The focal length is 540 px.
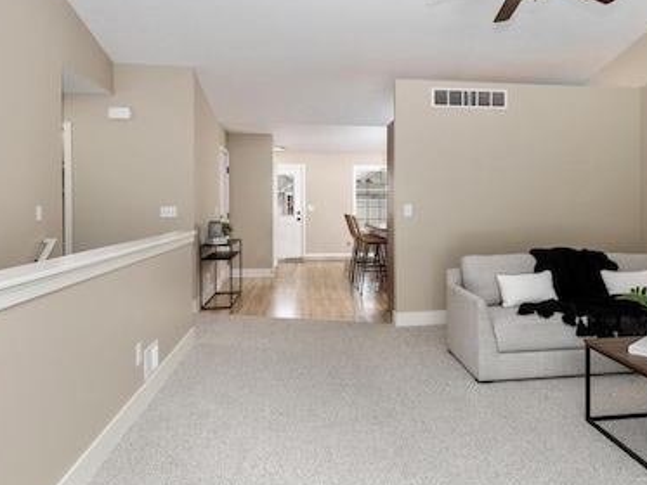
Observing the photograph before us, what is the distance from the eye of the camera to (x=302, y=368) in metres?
4.11

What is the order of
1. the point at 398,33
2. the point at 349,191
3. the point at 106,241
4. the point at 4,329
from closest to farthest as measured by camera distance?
the point at 4,329 < the point at 398,33 < the point at 106,241 < the point at 349,191

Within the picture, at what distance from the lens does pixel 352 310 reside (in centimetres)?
626

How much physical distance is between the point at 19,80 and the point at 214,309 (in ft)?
10.6

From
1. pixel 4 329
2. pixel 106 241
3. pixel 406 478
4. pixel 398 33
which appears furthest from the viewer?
pixel 106 241

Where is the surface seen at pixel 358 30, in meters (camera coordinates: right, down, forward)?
(0.32, -1.93, 4.82)

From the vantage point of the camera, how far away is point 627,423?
9.25 ft

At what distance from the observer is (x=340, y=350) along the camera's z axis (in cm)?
455

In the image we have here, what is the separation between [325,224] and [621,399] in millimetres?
8569

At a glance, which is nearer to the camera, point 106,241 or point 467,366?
point 467,366

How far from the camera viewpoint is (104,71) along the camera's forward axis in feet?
17.7

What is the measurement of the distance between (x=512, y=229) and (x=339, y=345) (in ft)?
6.88

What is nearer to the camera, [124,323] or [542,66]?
[124,323]

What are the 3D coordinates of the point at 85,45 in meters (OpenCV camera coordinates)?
(-2.04, -1.73, 4.96)

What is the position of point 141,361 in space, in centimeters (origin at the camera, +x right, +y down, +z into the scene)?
(-104, 69, 342)

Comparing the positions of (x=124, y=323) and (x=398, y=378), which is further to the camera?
(x=398, y=378)

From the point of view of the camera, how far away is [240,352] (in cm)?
458

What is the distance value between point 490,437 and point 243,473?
1.20m

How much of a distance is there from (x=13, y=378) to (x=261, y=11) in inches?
142

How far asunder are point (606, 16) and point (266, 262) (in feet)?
20.7

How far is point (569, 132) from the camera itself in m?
5.23

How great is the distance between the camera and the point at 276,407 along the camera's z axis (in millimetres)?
3336

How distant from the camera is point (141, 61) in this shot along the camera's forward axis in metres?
5.56
